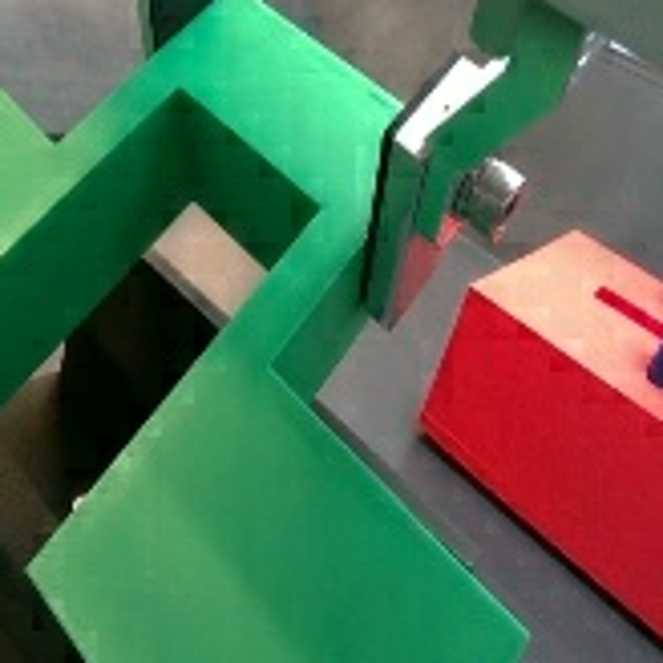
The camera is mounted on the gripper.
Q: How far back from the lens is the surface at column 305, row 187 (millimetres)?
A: Roughly 130 millimeters from the viewpoint.
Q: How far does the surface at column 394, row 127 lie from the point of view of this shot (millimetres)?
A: 108 millimeters.
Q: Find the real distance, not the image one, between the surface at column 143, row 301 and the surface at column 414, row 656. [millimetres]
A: Somewhere around 101 millimeters.
